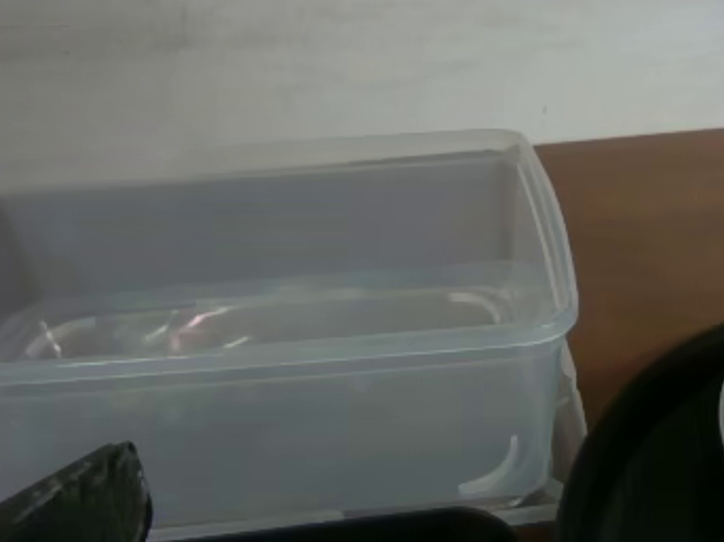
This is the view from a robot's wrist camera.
Query: Report the point-to-point distance between the point at <62, 458> and the point at <269, 279>. I need it in cm.
Result: 18.3 cm
Query: Between the point at <461, 315> and the point at <55, 380>, how far is it, in cm?
Result: 22.2 cm
Query: Determine whether the point at <102, 395> is located at a distance greater than 60 cm from the camera. True or false?
Result: False
Query: Which is closer: the point at <62, 458>, the point at <362, 117>?
Result: The point at <62, 458>
Query: How far are the point at <102, 395> and the point at <195, 148> from each other, in cm?
Result: 40.5 cm
Query: Under 100 cm from the camera, the point at <195, 148>? True or false?
Result: True
